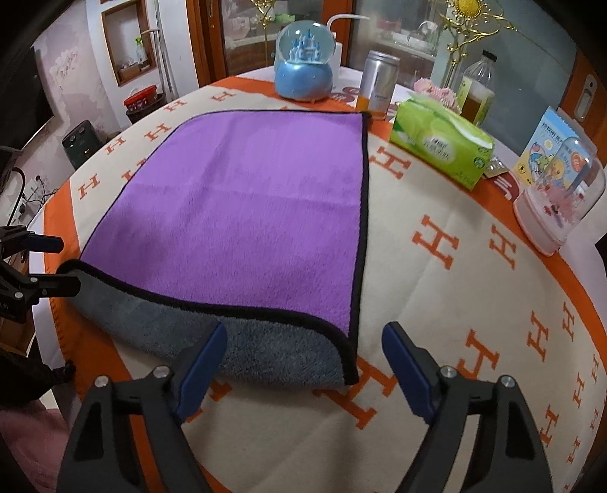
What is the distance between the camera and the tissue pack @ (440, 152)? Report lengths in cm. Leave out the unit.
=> 22.7
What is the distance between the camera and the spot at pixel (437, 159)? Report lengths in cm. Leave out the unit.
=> 23.8
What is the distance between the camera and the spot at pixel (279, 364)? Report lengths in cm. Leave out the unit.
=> 12.9
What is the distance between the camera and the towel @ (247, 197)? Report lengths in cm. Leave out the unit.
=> 20.9
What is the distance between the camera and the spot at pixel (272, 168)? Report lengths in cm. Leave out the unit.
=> 23.0
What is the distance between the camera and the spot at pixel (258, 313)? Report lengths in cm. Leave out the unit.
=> 14.0
